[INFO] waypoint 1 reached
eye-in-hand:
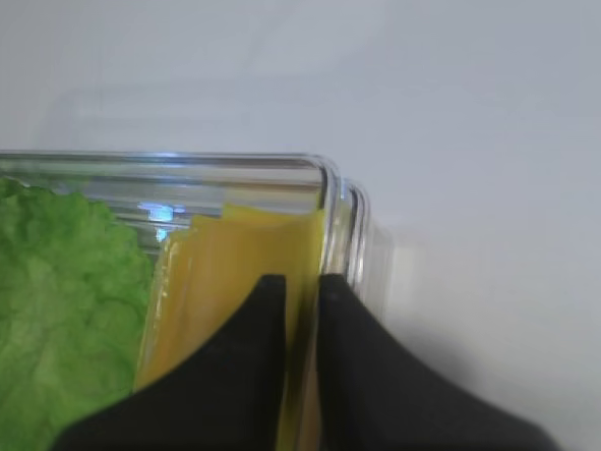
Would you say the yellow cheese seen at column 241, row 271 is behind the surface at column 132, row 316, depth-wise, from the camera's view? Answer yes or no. No.
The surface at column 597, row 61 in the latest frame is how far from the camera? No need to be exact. The surface at column 597, row 61 in the latest frame sits 17 cm from the camera.
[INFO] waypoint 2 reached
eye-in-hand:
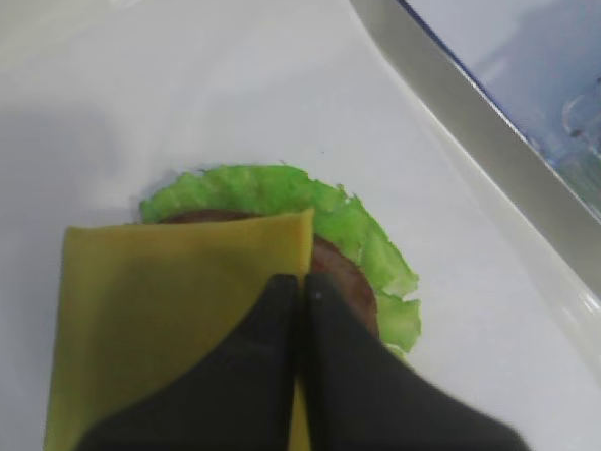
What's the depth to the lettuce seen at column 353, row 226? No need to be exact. The lettuce seen at column 353, row 226 is at a depth of 17 cm.
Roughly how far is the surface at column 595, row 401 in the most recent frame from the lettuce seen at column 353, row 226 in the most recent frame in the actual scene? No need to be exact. Measured in 3D, the distance from the surface at column 595, row 401 in the most recent frame to the lettuce seen at column 353, row 226 in the most recent frame is 11 cm.
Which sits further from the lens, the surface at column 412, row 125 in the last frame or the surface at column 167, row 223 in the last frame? Measured from the camera, the farther of the surface at column 167, row 223 in the last frame and the surface at column 412, row 125 in the last frame is the surface at column 412, row 125 in the last frame.
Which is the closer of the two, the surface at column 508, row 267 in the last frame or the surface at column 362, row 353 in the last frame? In the comparison between the surface at column 508, row 267 in the last frame and the surface at column 362, row 353 in the last frame, the closer to the camera is the surface at column 362, row 353 in the last frame.
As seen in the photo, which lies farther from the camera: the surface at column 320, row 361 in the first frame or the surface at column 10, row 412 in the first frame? Between the surface at column 320, row 361 in the first frame and the surface at column 10, row 412 in the first frame, the object deeper in the scene is the surface at column 10, row 412 in the first frame.
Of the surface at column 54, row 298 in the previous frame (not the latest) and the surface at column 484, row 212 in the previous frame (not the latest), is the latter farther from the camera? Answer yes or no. No.
